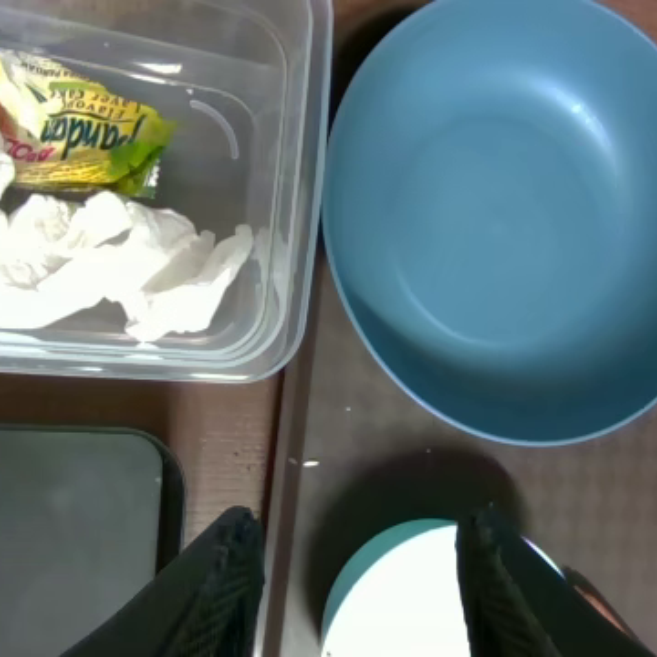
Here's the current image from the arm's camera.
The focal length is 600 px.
30 cm forward along the gripper axis — would that still leave it short of the brown tray at pixel [378, 468]? Yes or no?

No.

Relative to the hand, does the brown tray at pixel [378, 468] fall on the left or right?

Right.

